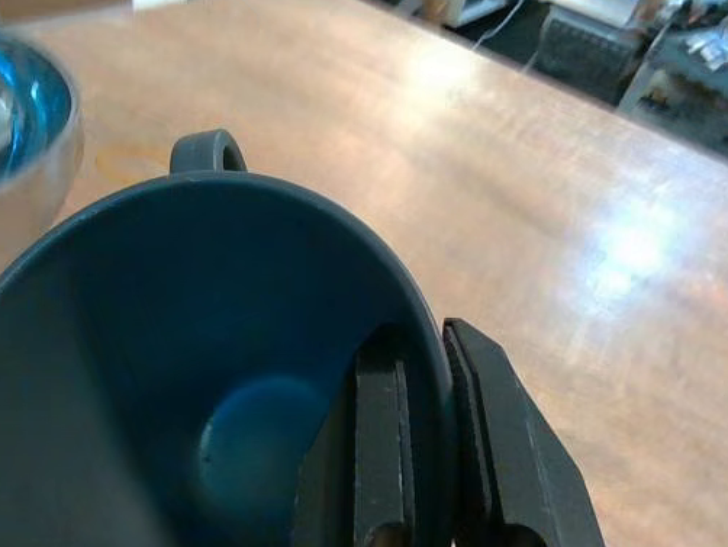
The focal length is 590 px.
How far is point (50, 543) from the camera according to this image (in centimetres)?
10.6

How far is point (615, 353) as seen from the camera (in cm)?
29.6

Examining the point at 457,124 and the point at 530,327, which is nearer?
the point at 530,327

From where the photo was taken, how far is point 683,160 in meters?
0.482

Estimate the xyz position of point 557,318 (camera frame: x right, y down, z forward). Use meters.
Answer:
(0.099, 0.023, 0.306)

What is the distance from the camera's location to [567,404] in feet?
0.858

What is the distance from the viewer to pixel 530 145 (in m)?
0.446

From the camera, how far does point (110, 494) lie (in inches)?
4.85

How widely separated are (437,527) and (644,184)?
422mm

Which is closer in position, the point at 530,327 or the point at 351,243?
the point at 351,243

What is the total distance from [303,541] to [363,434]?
0.014 meters

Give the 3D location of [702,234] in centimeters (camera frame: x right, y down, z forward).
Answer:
(22.8, -2.7, 40.2)

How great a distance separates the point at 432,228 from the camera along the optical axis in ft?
1.112

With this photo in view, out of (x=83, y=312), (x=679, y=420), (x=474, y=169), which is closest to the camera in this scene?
(x=83, y=312)

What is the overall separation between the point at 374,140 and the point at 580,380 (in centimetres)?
20.8

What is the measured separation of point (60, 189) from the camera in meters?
0.216

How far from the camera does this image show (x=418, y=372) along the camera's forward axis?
3.39 inches

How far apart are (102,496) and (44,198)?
0.415 feet

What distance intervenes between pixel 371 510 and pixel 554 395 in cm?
21.8

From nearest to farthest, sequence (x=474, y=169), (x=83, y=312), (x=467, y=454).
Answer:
(x=467, y=454) → (x=83, y=312) → (x=474, y=169)

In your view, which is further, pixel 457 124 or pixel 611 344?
pixel 457 124

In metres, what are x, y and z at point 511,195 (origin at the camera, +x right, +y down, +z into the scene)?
(0.096, -0.052, 0.388)

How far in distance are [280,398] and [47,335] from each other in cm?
5.6
